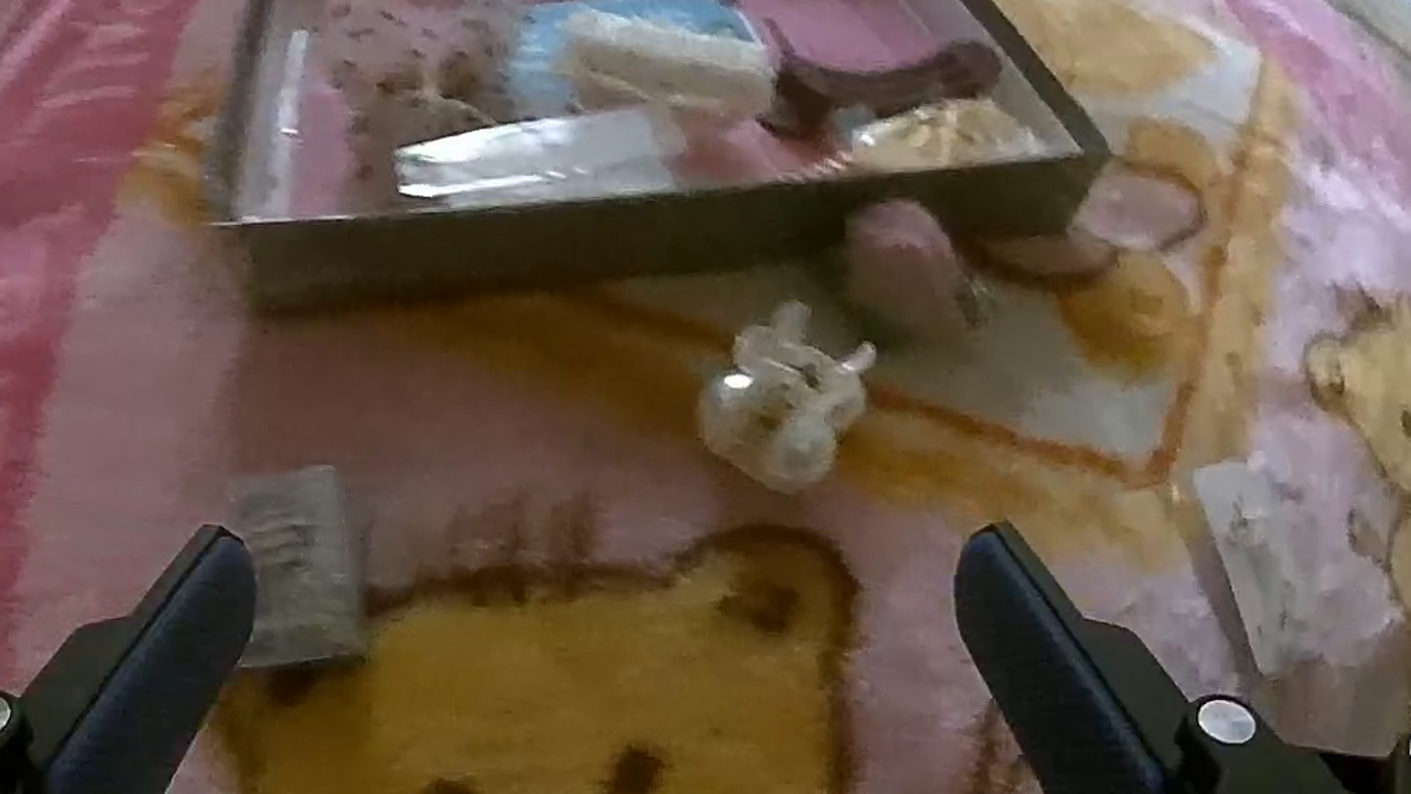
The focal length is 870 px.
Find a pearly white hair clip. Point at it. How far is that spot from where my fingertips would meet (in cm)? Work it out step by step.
Where the fingertips would meet: at (598, 527), depth ≈ 13.1 cm
Pearly white hair clip: at (782, 397), depth ≈ 21.1 cm
Ahead = object depth − fingertip depth = 21.1 − 13.1 = 8.0 cm
Right of the fingertips ≈ 4.6 cm
Down from the fingertips ≈ -1.1 cm
Distance = √(ahead² + right² + down²) = √(8.0² + 4.6² + (-1.1)²) = 9.3 cm
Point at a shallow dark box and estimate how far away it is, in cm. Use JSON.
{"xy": [601, 255], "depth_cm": 25.8}
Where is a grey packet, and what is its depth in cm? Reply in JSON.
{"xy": [295, 561], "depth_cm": 18.0}
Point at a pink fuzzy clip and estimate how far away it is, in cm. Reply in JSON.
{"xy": [903, 263], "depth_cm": 24.1}
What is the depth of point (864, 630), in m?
0.191
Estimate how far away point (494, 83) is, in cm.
29.4
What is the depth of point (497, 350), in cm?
24.8
